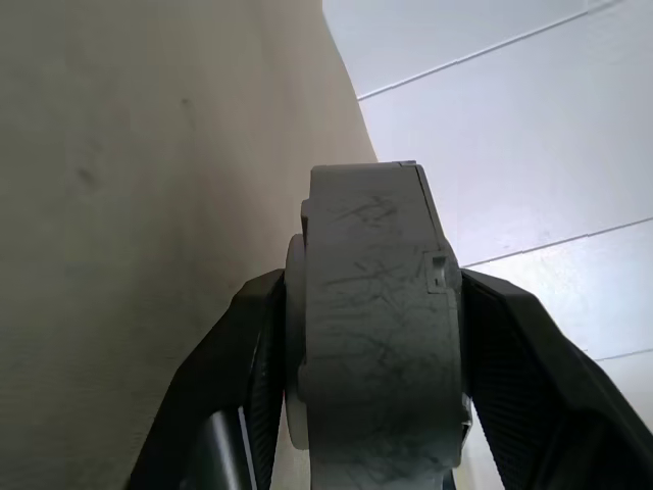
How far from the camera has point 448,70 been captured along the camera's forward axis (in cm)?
69.5

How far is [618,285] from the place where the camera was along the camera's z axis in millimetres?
756

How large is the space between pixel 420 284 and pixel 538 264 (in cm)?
79.3

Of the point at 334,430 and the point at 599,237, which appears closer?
the point at 334,430

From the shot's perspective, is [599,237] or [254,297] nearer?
[254,297]

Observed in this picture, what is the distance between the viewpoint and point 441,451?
0.073 m

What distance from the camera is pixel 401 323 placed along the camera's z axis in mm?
73

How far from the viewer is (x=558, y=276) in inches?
30.21

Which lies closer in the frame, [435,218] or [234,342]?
[234,342]

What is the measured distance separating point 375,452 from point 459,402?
0.017 m

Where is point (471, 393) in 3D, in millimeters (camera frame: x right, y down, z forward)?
(32, 32, 87)

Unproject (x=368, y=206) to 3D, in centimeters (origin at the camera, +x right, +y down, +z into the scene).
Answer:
(1.0, -0.9, 9.4)

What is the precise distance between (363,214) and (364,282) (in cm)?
2.0

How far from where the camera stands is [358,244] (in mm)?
85

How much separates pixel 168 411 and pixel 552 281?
0.852 metres

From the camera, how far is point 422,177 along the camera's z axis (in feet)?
0.335

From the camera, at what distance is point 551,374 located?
0.201ft
